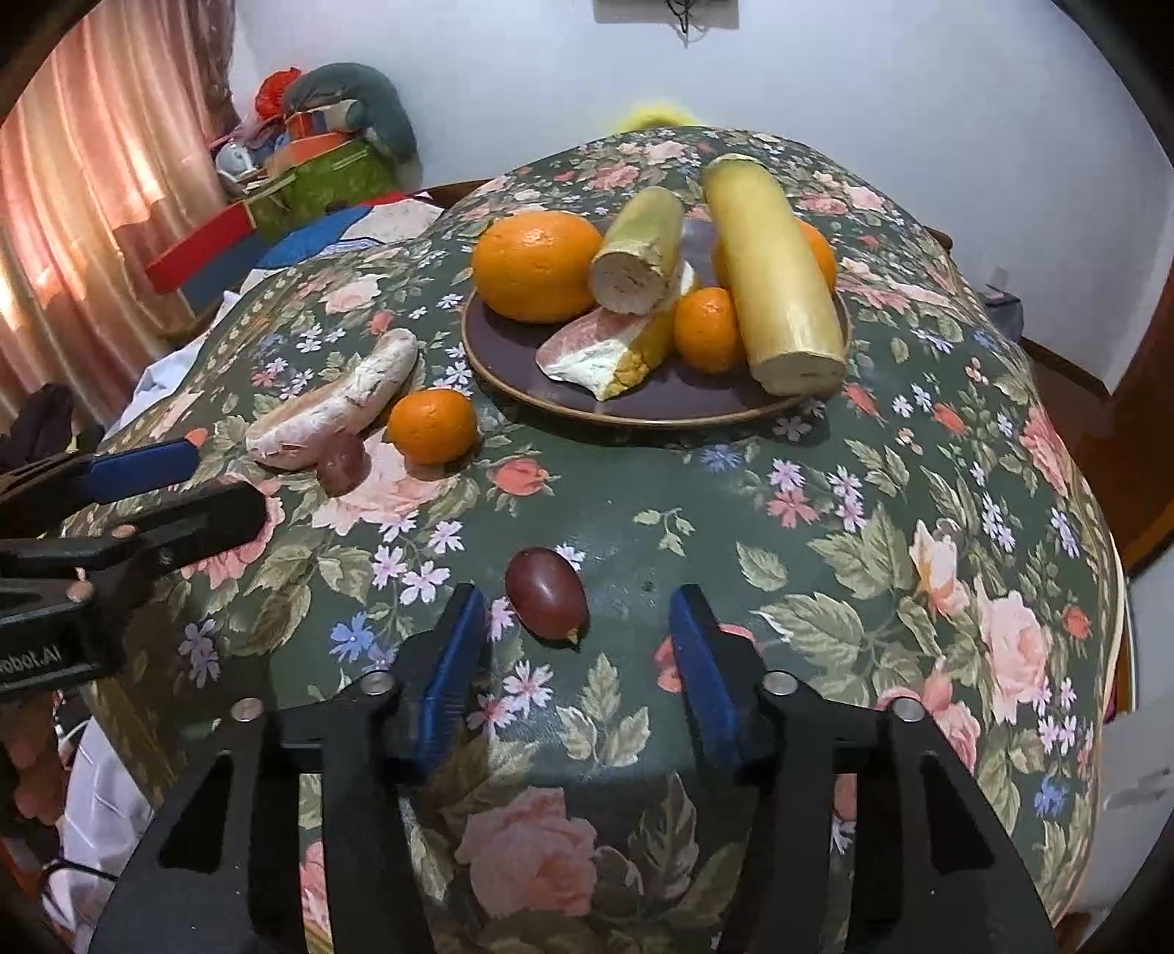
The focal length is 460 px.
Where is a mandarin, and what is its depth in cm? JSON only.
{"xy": [431, 426], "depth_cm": 15.3}
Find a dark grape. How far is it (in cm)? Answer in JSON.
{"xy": [342, 463], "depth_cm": 15.9}
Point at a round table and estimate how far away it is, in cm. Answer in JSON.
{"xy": [954, 478], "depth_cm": 14.0}
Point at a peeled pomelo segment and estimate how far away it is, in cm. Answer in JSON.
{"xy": [334, 409], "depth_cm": 16.8}
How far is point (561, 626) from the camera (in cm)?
11.0
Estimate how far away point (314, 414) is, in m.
0.165
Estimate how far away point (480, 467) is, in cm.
16.5
